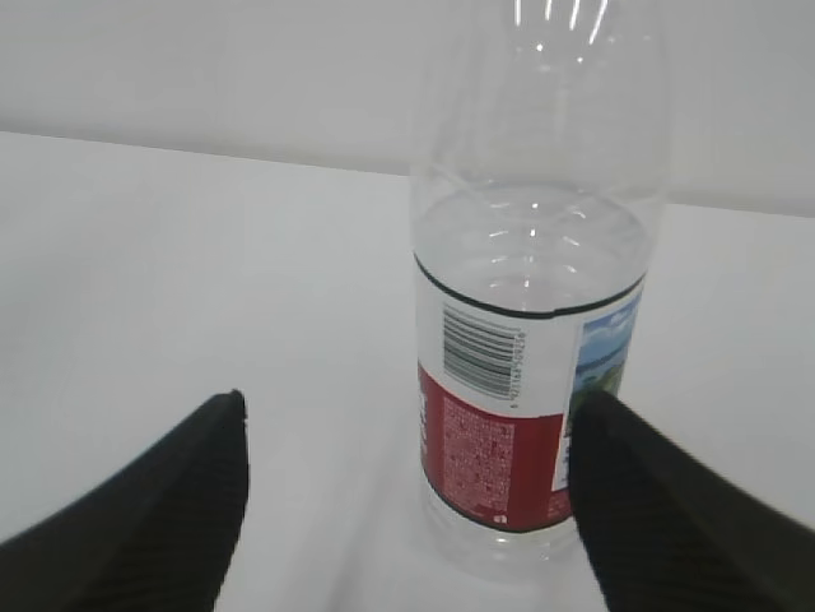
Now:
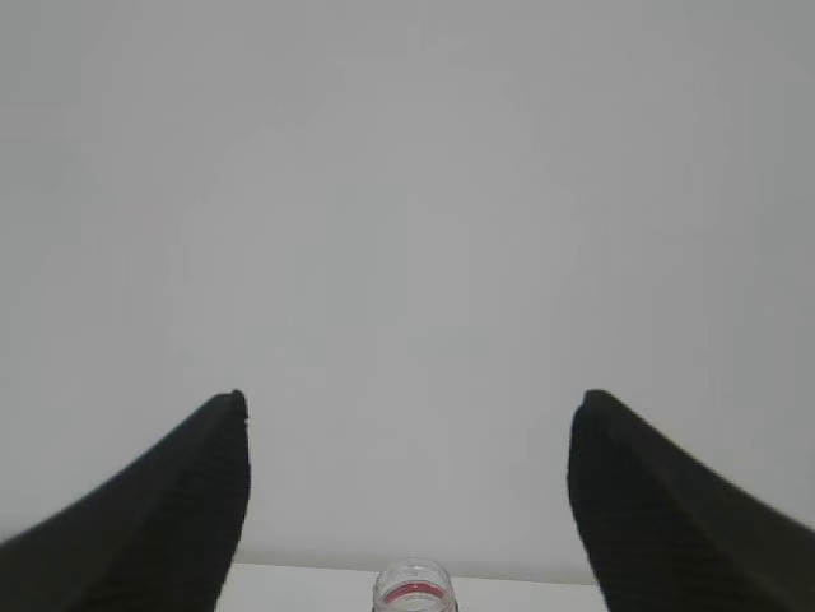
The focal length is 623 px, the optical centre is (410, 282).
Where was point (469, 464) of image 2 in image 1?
[565, 44]
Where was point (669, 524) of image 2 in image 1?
on the gripper
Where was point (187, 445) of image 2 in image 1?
on the gripper
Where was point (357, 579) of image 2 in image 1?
[409, 181]
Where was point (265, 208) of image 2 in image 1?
out of view
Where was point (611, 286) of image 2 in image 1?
out of view
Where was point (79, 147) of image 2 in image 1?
out of view
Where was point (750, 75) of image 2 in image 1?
out of view
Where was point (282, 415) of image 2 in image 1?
out of view
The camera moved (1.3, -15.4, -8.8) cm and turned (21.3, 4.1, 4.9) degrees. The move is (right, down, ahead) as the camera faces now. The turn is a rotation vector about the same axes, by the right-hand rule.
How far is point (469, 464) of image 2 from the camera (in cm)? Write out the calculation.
In image 1: (565, 44)
Lens distortion: small
Corrected for the turn = (565, 44) rotated by (-21.3, -4.1, -4.9) degrees = (500, 278)
Disparity in y = 278 − 464 = -186 px
Pixels from centre = 278 − 282 = -4 px
Depth = (focal length × move down − pixels from centre × move ahead) / disparity = (623 × (-15.4) − (-4) × (-8.8)) / (-186) = (-9594.2 − 35.2) / (-186) = -9629.4 / (-186) = 51.8 cm
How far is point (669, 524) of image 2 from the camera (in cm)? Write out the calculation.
In image 1: it moves with the camera, so can't triangulate
Estimated depth ≈ 8.1 cm
